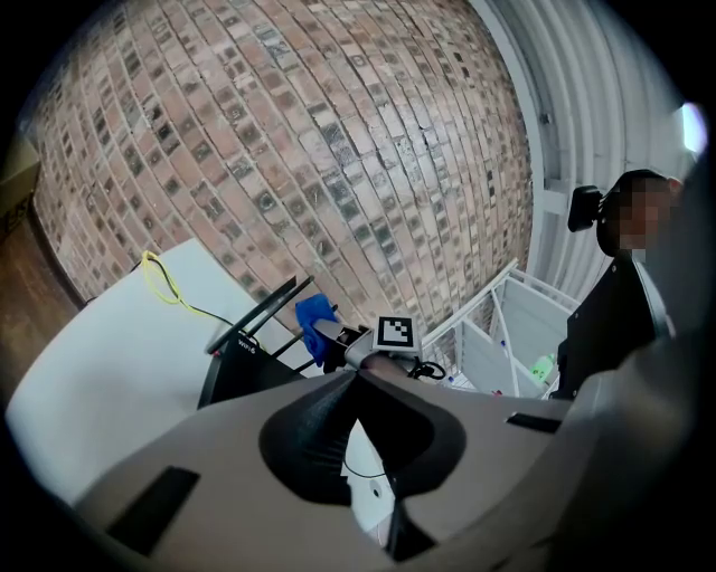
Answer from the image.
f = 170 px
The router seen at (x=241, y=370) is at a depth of 24.1 centimeters.
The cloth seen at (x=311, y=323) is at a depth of 32.1 centimeters.
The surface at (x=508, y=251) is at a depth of 91.0 centimeters.
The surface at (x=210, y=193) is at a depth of 32.7 centimeters.
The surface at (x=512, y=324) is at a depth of 102.6 centimeters.
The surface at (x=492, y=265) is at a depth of 89.1 centimeters.
